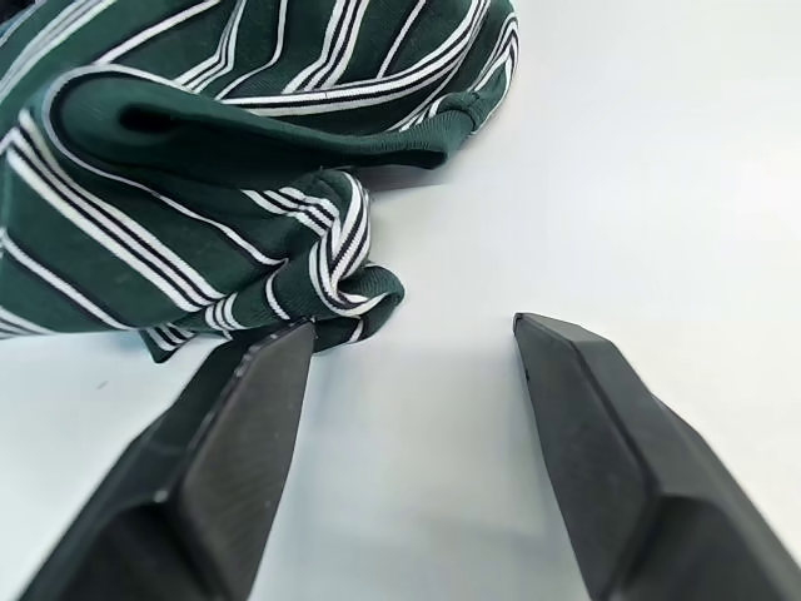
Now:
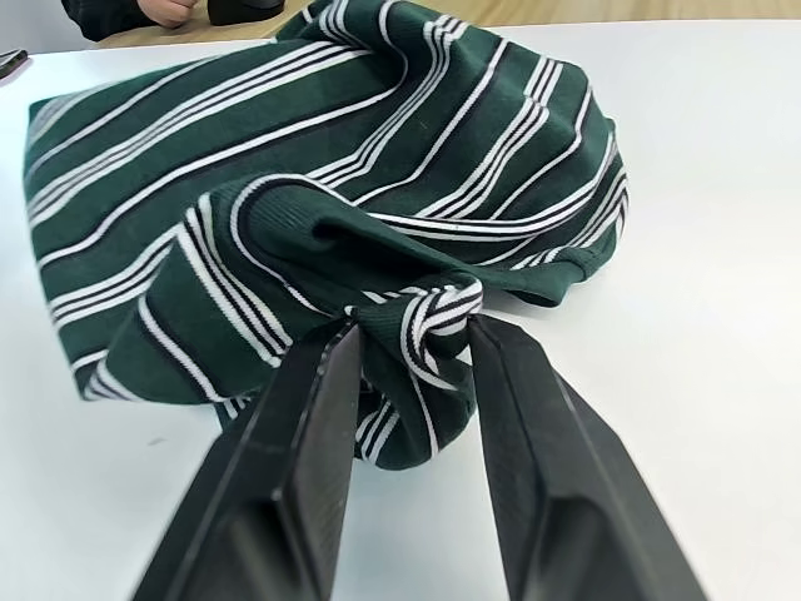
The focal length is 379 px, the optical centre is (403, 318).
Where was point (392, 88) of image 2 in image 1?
out of view
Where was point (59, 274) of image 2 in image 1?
out of view
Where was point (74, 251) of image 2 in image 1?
out of view
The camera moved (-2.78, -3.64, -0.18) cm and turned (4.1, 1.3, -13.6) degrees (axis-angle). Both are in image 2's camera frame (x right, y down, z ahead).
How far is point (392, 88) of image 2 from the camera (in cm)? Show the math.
Same point in image 1: out of view, so can't triangulate
Depth: about 15.7 cm
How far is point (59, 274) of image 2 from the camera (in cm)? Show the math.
Same point in image 1: out of view, so can't triangulate
Depth: about 14.1 cm
